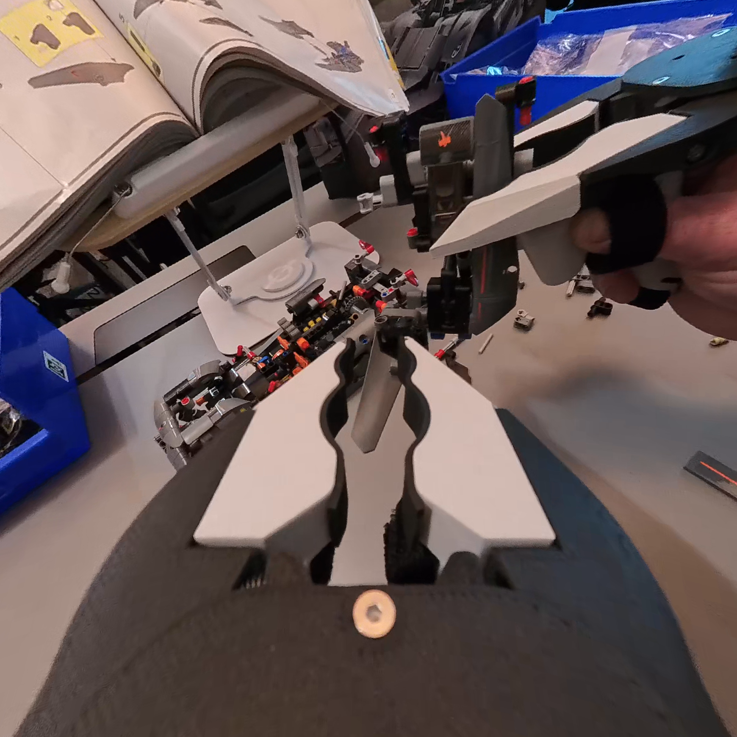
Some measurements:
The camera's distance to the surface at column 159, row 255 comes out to 69.2 inches.
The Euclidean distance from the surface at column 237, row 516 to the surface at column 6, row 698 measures 13.6 inches.
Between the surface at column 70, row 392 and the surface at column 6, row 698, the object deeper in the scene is the surface at column 70, row 392.
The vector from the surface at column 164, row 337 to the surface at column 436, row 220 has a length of 16.4 inches.
